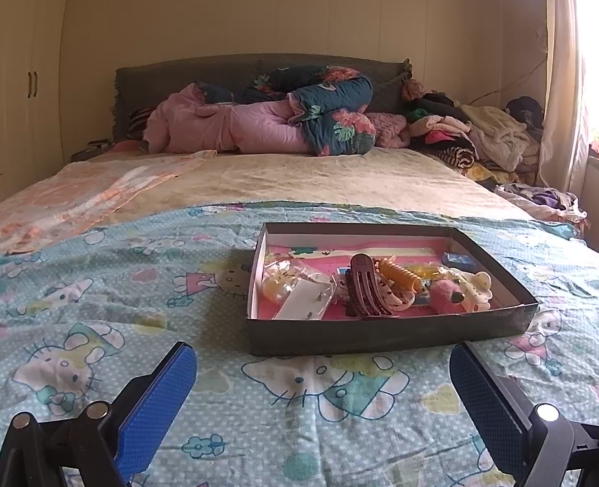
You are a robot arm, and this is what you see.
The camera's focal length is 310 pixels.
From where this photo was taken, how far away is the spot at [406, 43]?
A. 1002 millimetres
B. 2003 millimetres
B
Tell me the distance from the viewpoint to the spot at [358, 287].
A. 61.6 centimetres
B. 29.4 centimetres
B
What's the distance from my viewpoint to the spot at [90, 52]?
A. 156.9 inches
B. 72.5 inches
B
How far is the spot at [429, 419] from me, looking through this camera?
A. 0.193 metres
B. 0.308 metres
A
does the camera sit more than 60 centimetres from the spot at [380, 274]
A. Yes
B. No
B
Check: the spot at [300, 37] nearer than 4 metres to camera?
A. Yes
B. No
A
